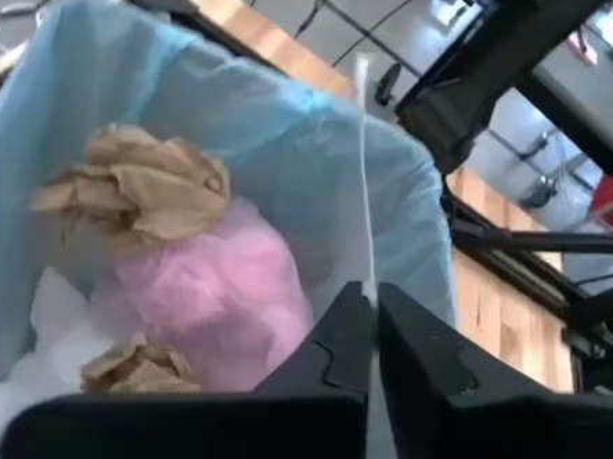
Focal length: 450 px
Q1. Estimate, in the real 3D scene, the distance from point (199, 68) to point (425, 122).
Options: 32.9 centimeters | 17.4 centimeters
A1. 32.9 centimeters

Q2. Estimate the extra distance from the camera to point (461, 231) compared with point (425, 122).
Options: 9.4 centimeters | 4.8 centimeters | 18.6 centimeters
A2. 9.4 centimeters

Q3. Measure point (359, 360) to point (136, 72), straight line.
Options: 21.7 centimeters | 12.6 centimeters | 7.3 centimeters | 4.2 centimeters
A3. 21.7 centimeters

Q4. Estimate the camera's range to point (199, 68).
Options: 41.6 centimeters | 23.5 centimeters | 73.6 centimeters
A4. 23.5 centimeters

